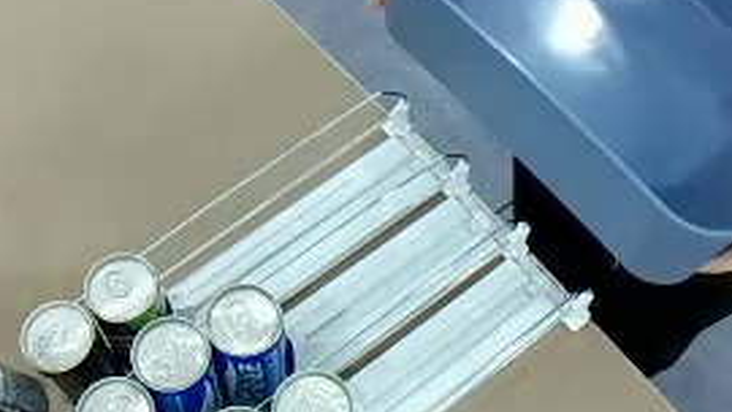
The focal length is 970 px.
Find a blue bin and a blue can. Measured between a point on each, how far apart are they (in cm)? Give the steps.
Blue bin: pixel (619, 23), depth ≈ 62.4 cm
Blue can: pixel (245, 321), depth ≈ 63.1 cm
Offset in the image plane ≈ 32.3 cm
Depth offset = 63.1 − 62.4 = 0.7 cm
Total distance = √(offset in the image plane² + depth offset²) = √(32.3² + 0.7²) = 32.3 cm
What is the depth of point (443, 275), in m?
0.788
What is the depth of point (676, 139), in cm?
58.8
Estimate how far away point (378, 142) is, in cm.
84.6
